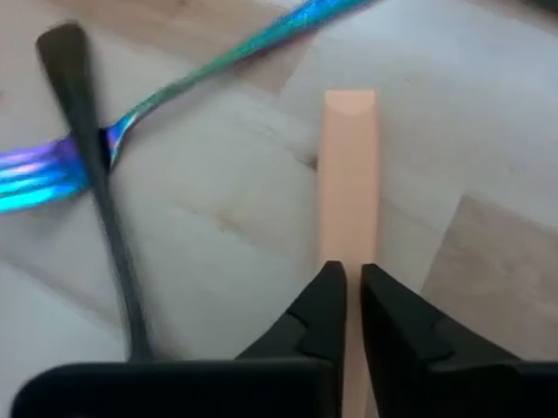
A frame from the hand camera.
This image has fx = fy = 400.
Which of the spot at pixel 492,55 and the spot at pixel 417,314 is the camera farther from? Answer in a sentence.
Of the spot at pixel 492,55 and the spot at pixel 417,314, the one farther from the camera is the spot at pixel 492,55.
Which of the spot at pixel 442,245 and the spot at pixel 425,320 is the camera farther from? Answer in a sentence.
Of the spot at pixel 442,245 and the spot at pixel 425,320, the one farther from the camera is the spot at pixel 442,245.
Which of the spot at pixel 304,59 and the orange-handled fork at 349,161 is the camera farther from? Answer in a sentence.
Of the spot at pixel 304,59 and the orange-handled fork at 349,161, the one farther from the camera is the spot at pixel 304,59.
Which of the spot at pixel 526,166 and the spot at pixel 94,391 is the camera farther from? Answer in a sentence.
Of the spot at pixel 526,166 and the spot at pixel 94,391, the one farther from the camera is the spot at pixel 526,166.
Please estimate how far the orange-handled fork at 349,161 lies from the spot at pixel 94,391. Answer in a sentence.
Going straight from the orange-handled fork at 349,161 to the spot at pixel 94,391 covers 10 cm.
